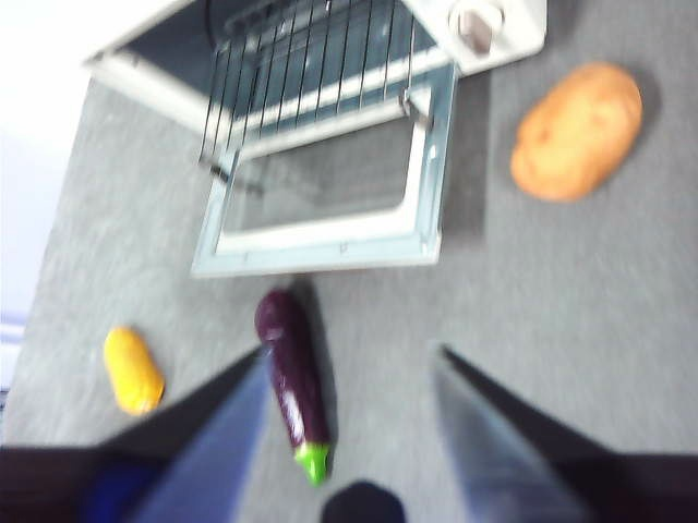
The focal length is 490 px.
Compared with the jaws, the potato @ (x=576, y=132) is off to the right.
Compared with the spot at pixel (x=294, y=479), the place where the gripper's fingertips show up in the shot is higher.
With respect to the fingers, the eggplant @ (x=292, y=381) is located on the left.
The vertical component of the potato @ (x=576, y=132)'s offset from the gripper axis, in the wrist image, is 0.036 meters up.
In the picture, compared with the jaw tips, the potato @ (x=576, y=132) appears higher.
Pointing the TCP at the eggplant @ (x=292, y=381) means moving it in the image down.
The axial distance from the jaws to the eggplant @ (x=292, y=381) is 0.240 meters.
